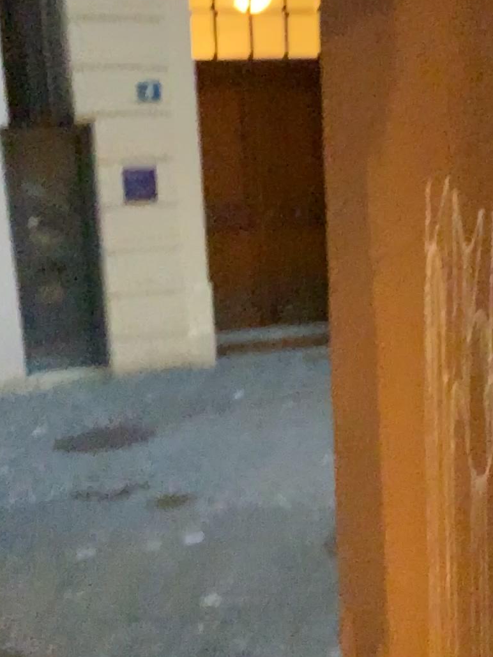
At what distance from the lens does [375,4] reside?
7.40ft

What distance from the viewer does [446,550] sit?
2019 millimetres

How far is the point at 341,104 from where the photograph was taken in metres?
2.52

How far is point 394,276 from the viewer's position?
226 cm

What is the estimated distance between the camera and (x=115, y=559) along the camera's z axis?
4.67 m

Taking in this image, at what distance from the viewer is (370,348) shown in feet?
8.10

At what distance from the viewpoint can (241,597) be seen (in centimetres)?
412

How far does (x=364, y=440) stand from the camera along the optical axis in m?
2.57

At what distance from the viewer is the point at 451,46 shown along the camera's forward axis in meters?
1.82
